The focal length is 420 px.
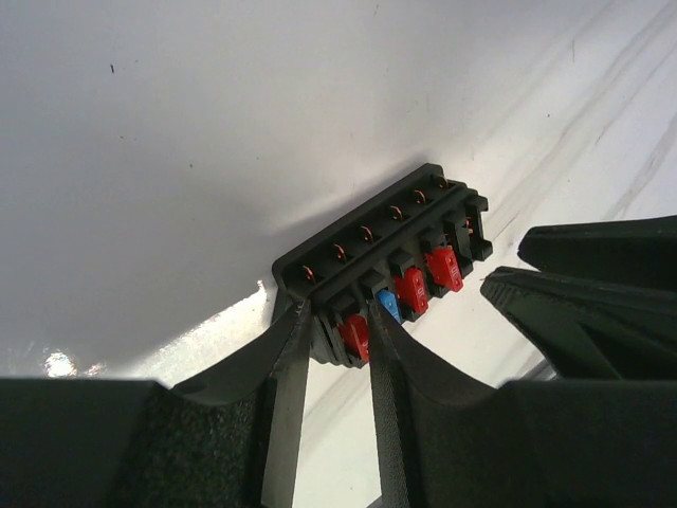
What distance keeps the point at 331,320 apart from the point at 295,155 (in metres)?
0.061

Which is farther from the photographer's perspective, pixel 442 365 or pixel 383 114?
pixel 383 114

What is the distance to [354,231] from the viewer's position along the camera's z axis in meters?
0.167

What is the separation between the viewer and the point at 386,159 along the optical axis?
179 mm

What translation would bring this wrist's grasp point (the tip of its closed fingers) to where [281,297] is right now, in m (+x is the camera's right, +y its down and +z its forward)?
(-0.016, -0.002, 0.010)

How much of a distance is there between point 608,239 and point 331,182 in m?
0.097

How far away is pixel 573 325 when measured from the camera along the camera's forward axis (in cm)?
10.9

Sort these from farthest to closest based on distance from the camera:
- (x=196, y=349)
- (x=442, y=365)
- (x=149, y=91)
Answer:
(x=196, y=349) > (x=149, y=91) > (x=442, y=365)

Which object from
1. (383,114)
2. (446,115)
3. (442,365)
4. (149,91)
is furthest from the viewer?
(446,115)

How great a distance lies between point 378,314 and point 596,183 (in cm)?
27.6

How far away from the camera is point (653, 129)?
359 millimetres

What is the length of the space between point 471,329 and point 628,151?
219 millimetres

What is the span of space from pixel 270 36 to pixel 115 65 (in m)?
0.049

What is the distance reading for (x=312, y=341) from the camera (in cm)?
16.1

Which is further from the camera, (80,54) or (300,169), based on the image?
(300,169)

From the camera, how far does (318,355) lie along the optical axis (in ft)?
0.543

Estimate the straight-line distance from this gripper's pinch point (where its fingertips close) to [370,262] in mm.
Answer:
24

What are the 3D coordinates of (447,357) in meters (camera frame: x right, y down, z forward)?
(0.068, 0.063, 0.256)

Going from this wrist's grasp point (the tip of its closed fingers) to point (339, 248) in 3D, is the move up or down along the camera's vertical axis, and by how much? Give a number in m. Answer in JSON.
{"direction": "up", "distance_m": 0.021}

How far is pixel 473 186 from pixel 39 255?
7.59 inches

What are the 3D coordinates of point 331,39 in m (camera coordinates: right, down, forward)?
(-0.003, -0.078, 0.148)

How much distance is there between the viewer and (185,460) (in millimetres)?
45

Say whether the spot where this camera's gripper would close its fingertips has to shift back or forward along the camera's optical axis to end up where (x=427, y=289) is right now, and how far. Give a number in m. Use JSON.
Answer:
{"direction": "forward", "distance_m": 0.019}

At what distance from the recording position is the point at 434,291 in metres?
0.171

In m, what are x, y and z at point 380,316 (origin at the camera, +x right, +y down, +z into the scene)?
(0.013, 0.018, 0.126)

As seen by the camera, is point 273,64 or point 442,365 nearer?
point 442,365

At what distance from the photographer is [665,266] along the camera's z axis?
0.360ft
